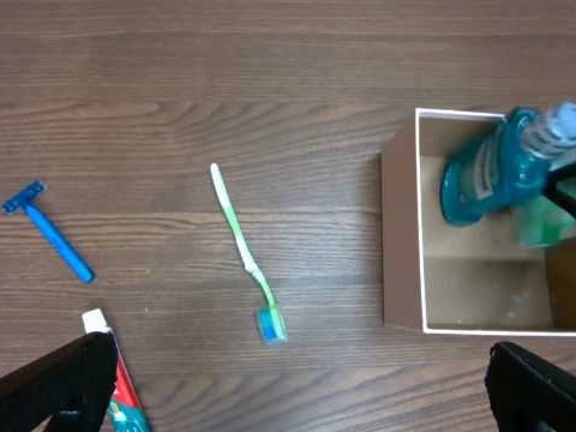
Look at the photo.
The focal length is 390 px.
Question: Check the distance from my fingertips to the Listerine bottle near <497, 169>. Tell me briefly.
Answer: My estimate: 27.9 centimetres.

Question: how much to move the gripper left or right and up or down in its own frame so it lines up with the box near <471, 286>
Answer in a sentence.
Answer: To center the box near <471, 286> on the tool axis, the gripper moves 17.8 centimetres right and 17.1 centimetres down.

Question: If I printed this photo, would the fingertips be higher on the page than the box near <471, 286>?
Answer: No.

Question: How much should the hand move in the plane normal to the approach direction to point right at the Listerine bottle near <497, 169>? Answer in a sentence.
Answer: It's 15.9 centimetres right and 3.1 centimetres down in the gripper's frame.

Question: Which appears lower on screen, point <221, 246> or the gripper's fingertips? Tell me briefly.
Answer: The gripper's fingertips are lower in the photo.

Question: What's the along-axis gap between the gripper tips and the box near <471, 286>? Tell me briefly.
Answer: 26.3 centimetres along the approach axis.

